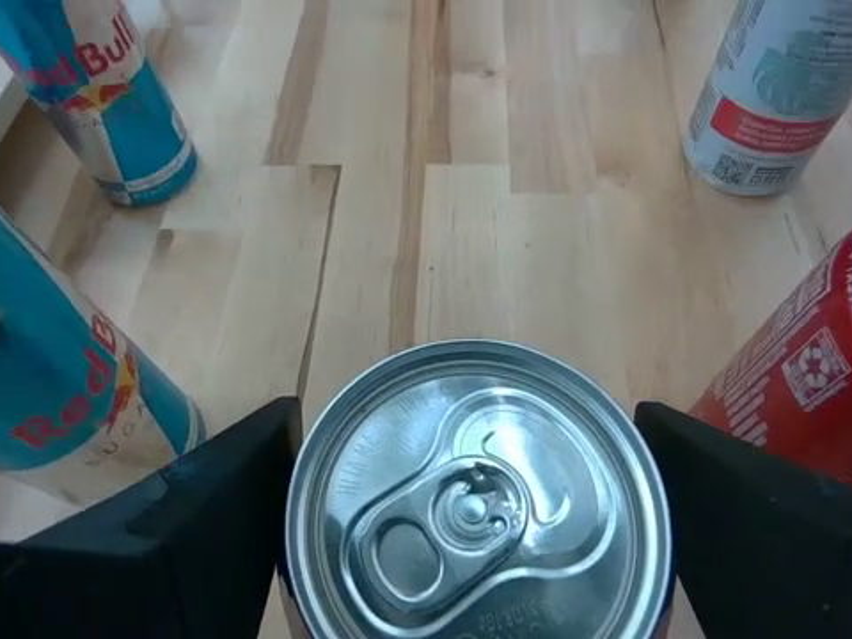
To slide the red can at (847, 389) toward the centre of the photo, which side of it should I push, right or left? Right
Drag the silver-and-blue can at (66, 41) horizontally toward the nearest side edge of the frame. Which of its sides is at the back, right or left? Right
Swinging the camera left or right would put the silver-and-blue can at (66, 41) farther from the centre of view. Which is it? Right
